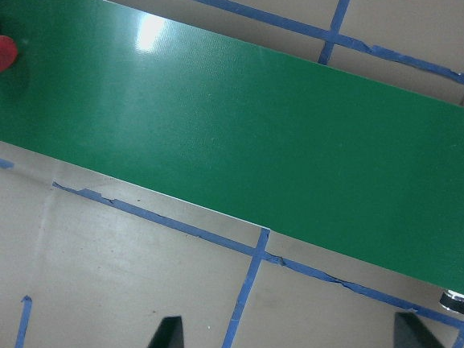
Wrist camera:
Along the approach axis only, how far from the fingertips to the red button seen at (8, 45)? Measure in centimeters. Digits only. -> 19.2
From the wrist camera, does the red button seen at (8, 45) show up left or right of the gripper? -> left
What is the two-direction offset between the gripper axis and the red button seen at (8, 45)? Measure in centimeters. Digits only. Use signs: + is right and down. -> (-23.8, -16.7)
